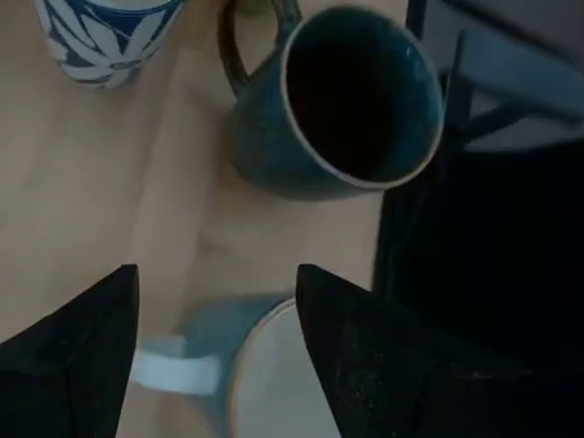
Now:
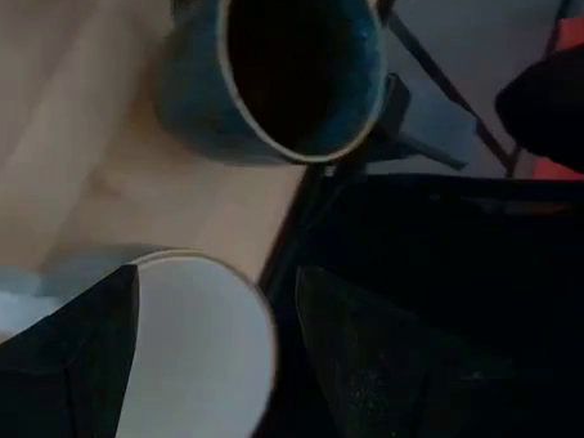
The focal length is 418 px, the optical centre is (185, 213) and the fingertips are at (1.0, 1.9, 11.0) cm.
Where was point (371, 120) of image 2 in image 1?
[439, 133]
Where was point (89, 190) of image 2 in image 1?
[199, 251]
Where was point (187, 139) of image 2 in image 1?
[272, 188]
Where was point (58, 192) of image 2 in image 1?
[176, 260]
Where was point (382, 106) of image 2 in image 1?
[445, 110]
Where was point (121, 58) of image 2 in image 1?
[199, 135]
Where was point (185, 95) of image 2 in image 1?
[269, 161]
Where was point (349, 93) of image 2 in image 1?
[410, 113]
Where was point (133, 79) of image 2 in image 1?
[213, 149]
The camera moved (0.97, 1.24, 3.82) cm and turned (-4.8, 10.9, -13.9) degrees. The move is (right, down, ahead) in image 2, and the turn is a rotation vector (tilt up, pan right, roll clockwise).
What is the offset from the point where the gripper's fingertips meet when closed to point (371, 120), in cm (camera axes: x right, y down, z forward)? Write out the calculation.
Same point in image 1: (439, 133)
Lens distortion: small
With the camera's turn undone = (439, 133) rotated by (4.8, -10.9, 13.9) degrees = (358, 155)
Shift in y = 155 − 120 = 35 px
Pixels from centre = 155 − 213 = -58 px
Depth = (focal length × move down − pixels from centre × move ahead) / shift = (418 × 1.24 − (-58) × 3.82) / 35 = (518.32 − (-221.56)) / 35 = 739.88 / 35 = 21.1 cm
Right of the camera = (x − centre x) × depth / focal length = (371 − 185) × 21.1 / 418 = 9.4 cm
Down from the camera = (y − centre y) × depth / focal length = (120 − 213) × 21.1 / 418 = -4.7 cm
From the fingertips = (right, down, depth) − fingertips = (9.4, -4.7, 21.1) − (1.0, 1.9, 11.0) = (8.4, -6.6, 10.1) cm
If I closed now, would that point be between the fingertips? no
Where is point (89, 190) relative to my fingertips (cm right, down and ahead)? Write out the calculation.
Same point in image 1: (199, 251)
Lens distortion: small
With the camera's turn undone = (199, 251) rotated by (4.8, -10.9, 13.9) degrees = (114, 209)
Shift in x = 114 − 89 = 25 px
Pixels from centre = 114 − 185 = -71 px
Depth = (focal length × move right − pixels from centre × move ahead) / shift = (418 × 0.97 − (-71) × 3.82) / 25 = (405.46 − (-271.22)) / 25 = 676.68 / 25 = 27.1 cm
Right of the camera = (x − centre x) × depth / focal length = (89 − 185) × 27.1 / 418 = -6.2 cm
Down from the camera = (y − centre y) × depth / focal length = (190 − 213) × 27.1 / 418 = -1.5 cm
From the fingertips = (right, down, depth) − fingertips = (-6.2, -1.5, 27.1) − (1.0, 1.9, 11.0) = (-7.2, -3.4, 16.1) cm
If I closed now, would that point be between the fingertips? no
